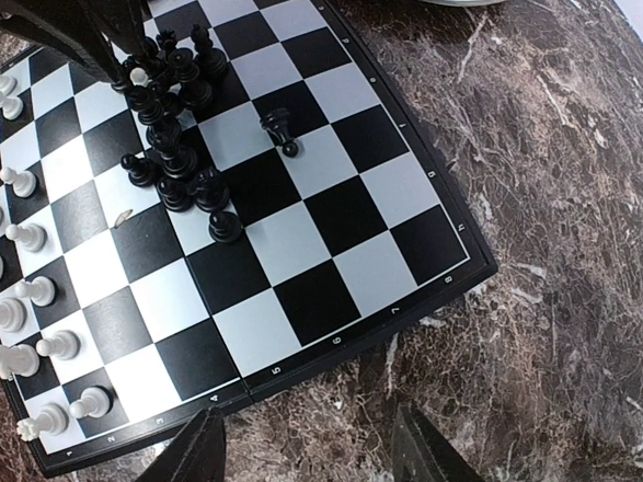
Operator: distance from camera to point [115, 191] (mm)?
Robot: Roughly 175 mm
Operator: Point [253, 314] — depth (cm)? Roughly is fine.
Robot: Roughly 17 cm
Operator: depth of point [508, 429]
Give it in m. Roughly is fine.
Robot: Roughly 0.18 m
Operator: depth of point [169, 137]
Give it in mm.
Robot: Roughly 169 mm
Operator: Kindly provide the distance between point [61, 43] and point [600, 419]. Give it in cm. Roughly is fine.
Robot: Roughly 37 cm
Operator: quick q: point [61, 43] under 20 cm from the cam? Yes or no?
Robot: Yes
